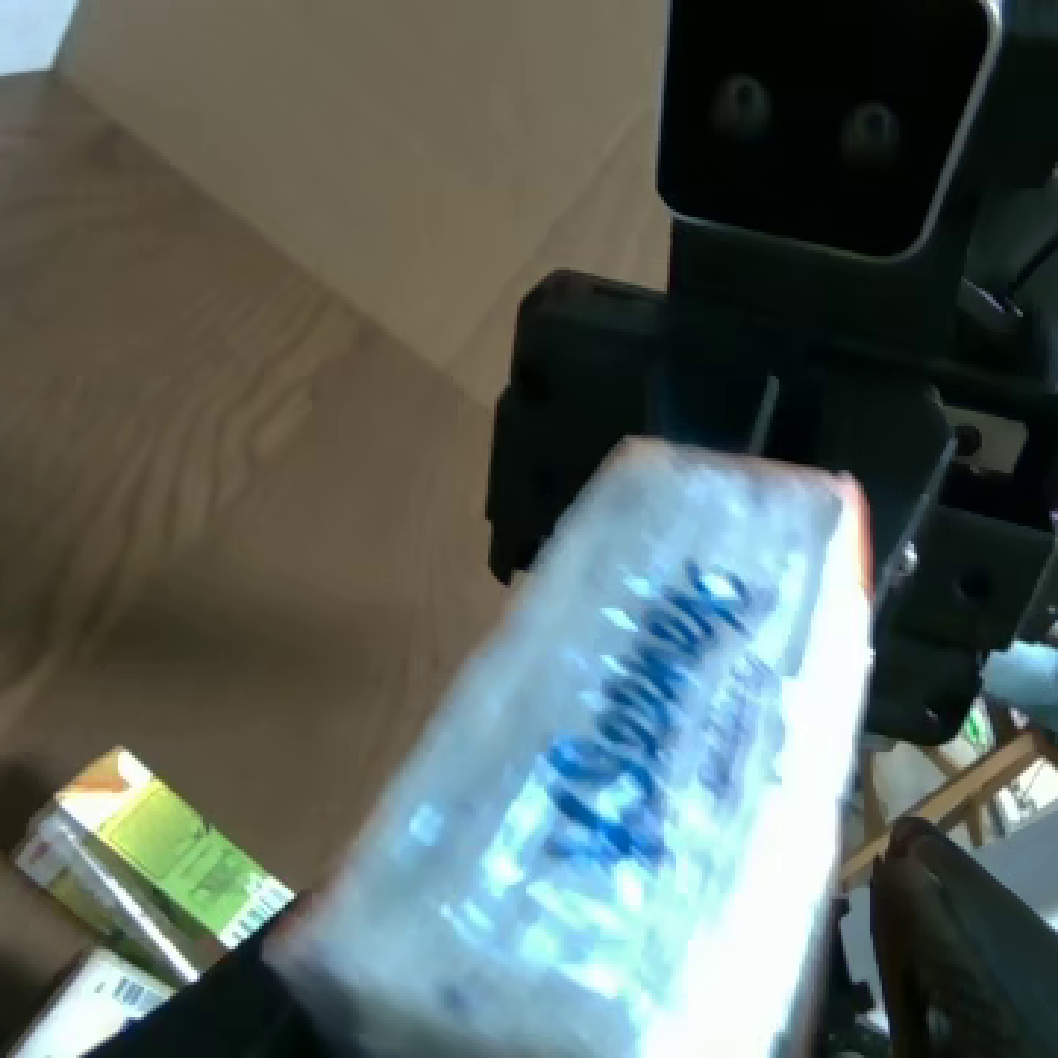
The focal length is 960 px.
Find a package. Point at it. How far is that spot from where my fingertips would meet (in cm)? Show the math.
Where the fingertips would meet: at (633, 867), depth ~ 9.5 cm
Package: at (142, 868), depth ~ 39.0 cm
Forward = object depth - fingertip depth = 39.0 - 9.5 = 29.5 cm
Right of the fingertips ~ -20.5 cm
Down from the fingertips ~ 10.6 cm
Distance = sqrt(forward**2 + right**2 + down**2) = sqrt(29.5**2 + (-20.5)**2 + 10.6**2) = 37.5 cm
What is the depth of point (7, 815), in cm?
41.9
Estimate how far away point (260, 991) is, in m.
0.061
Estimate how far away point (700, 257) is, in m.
0.161
